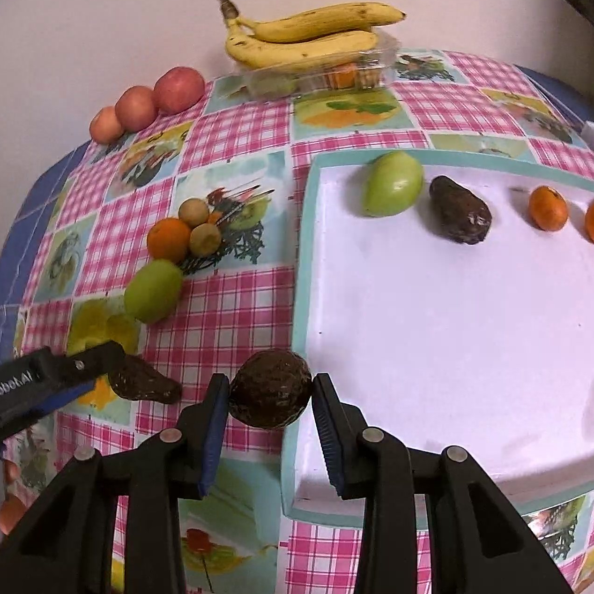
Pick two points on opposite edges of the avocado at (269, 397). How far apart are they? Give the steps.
Physical size: about 3.4 cm
Edge pixels: (267, 429), (273, 349)
Apparent size = sqrt((273 - 267)^2 + (429 - 349)^2) = 80 px
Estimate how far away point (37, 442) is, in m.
0.224
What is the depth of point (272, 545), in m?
0.134
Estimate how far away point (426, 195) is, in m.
0.177
